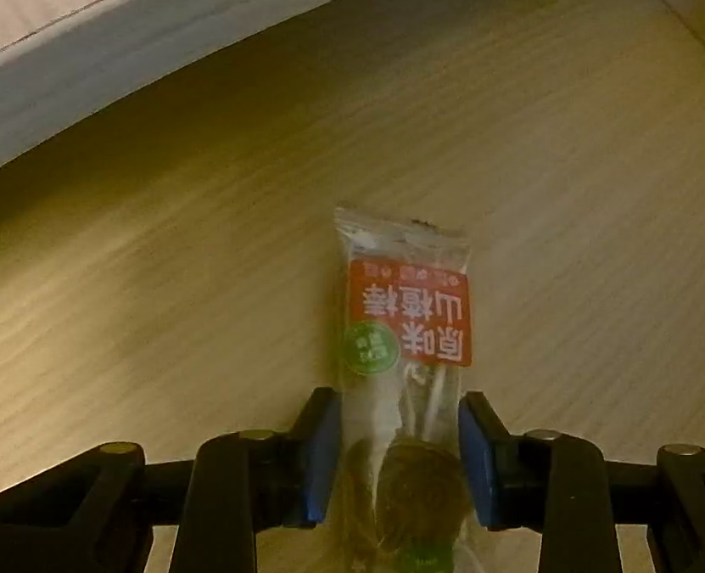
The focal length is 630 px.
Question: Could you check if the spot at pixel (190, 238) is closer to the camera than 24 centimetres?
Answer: Yep

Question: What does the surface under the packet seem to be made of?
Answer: Wood or wood-look laminate

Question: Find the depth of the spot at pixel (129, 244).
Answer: The camera is 18.1 centimetres from the spot at pixel (129, 244).

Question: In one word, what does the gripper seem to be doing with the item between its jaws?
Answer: Grasping

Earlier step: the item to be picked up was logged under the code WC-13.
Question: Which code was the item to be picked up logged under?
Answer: It was logged under the code WC-13.

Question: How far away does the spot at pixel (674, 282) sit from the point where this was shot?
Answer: Somewhere near 21.3 centimetres.

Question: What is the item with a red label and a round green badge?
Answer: A packaged snack

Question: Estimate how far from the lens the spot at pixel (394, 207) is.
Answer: The camera is 20.1 centimetres from the spot at pixel (394, 207).

